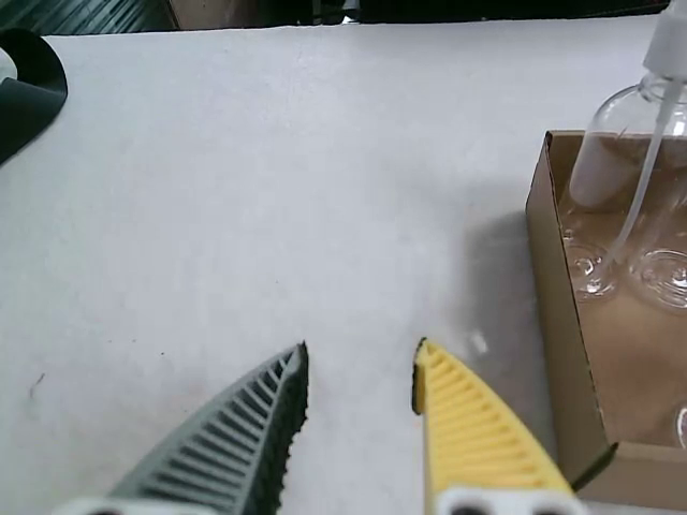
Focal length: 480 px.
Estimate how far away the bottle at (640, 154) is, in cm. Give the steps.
Actual span ≈ 3.6 cm
Edges: (590, 125), (678, 176)
Span in the image = √((678 − 590)² + (176 − 125)²) = 102 px
Depth = focal length × actual span / span in the image = 480 × 3.6 / 102 = 16.9 cm
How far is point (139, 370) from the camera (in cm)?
22.4
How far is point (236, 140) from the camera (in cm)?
33.1
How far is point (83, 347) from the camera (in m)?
0.235
